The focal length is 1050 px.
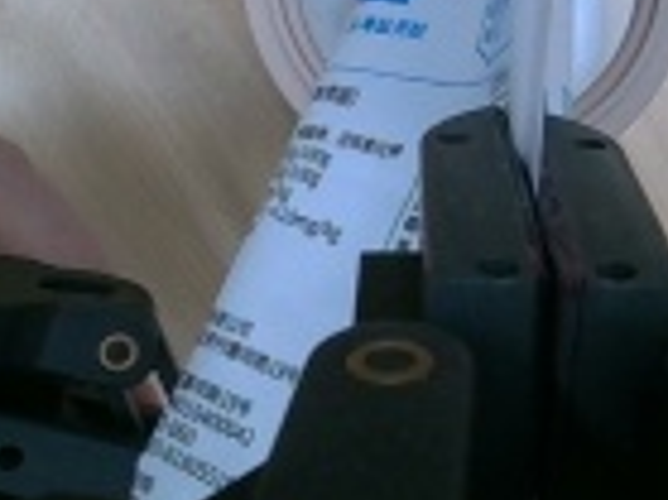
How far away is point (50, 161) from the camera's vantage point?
0.912 ft

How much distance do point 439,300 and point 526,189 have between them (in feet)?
0.079

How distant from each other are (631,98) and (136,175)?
144 mm

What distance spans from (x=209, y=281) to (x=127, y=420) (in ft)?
0.478

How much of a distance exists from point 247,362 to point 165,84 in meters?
0.157

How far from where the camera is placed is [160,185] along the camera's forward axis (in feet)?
0.907

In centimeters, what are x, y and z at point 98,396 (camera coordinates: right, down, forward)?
(-3.0, 1.8, 13.9)

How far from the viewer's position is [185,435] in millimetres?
129

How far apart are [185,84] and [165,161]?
0.068ft

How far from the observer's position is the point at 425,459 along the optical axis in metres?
0.064

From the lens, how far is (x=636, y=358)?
80 mm

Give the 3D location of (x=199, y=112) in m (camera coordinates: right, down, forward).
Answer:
(-0.034, -0.036, 0.274)

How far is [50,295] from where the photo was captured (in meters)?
0.137

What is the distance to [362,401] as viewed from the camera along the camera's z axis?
7.0cm

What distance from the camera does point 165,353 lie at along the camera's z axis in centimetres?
13.2

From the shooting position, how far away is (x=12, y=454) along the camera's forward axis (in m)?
0.140

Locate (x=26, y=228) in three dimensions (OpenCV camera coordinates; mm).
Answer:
(-52, -4, 185)

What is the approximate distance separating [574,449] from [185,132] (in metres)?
0.205
